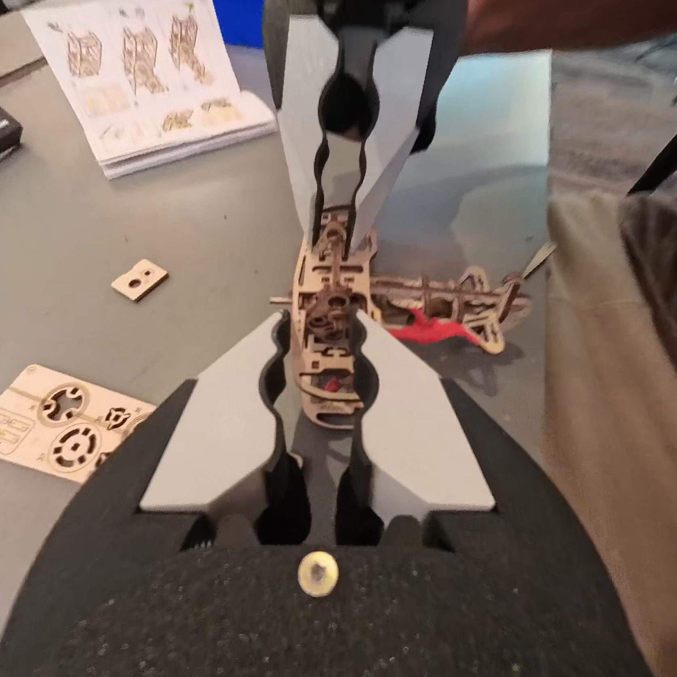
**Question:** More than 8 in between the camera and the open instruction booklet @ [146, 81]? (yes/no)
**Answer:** Yes.

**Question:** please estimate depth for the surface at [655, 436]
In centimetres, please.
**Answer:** 19.4

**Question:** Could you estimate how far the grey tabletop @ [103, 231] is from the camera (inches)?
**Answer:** 9.5

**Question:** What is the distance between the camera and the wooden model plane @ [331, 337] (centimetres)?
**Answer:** 15.0

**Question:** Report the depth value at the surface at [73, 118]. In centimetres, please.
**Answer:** 32.5

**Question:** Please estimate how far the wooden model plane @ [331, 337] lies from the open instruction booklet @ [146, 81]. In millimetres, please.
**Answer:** 363

